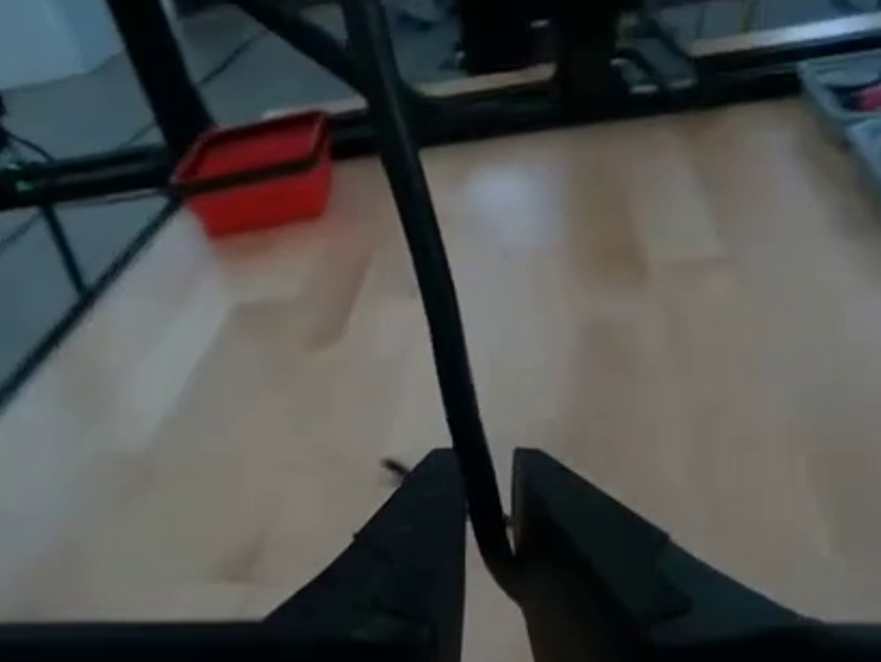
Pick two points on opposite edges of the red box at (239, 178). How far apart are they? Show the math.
Actual size ≈ 11.2 cm
Opposite edges: (179, 191), (329, 161)
Size in pixels = √((329 − 179)² + (191 − 161)²) = 153 px
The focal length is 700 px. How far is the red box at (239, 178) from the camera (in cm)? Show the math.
Distance from the camera = focal length × actual size ÷ size in pixels = 700 × 11.2 ÷ 153 = 51.2 cm
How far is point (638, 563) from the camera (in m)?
0.069
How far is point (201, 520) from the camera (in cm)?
30.4
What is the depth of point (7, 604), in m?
0.286
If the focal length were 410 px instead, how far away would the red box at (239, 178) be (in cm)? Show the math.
Distance from the camera = focal length × actual size ÷ size in pixels = 410 × 11.2 ÷ 153 = 30.0 cm
